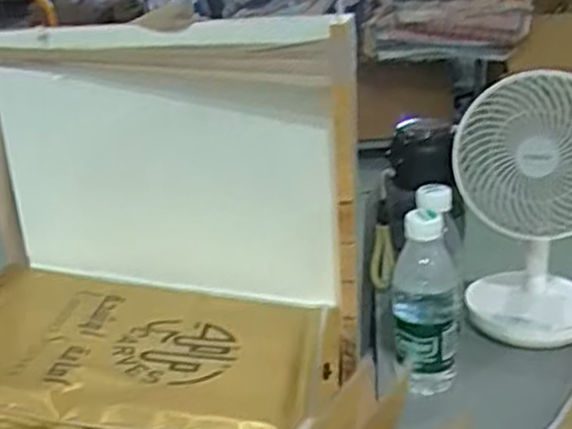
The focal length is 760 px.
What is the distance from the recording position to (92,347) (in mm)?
679

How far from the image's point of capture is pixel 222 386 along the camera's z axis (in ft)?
2.12

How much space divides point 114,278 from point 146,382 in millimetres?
195

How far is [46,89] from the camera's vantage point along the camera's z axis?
75.2cm

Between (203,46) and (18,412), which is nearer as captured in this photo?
(18,412)

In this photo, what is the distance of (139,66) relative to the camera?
0.69m

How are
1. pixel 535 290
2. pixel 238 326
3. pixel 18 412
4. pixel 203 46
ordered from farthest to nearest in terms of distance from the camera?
1. pixel 535 290
2. pixel 238 326
3. pixel 203 46
4. pixel 18 412

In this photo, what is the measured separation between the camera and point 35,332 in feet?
2.23

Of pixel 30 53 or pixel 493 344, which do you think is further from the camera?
pixel 493 344

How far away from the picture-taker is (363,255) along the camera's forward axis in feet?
2.80

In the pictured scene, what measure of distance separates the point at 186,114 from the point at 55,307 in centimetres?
22.3

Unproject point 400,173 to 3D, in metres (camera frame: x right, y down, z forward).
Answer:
(0.119, -0.043, 0.781)

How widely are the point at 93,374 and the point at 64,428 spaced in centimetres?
6.5

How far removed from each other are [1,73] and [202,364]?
0.35 meters

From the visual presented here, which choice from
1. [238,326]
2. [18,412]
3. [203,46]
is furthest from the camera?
[238,326]

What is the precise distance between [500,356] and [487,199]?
168mm

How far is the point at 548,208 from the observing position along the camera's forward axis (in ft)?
2.42

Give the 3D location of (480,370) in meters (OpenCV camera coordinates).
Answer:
(0.204, 0.164, 0.793)

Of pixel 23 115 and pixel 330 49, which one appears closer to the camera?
pixel 330 49

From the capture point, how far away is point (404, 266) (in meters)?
0.70

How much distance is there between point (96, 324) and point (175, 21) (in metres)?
0.29

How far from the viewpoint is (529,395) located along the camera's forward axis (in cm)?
77.6

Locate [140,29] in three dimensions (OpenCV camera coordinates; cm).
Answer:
(-13.4, -17.0, 69.6)
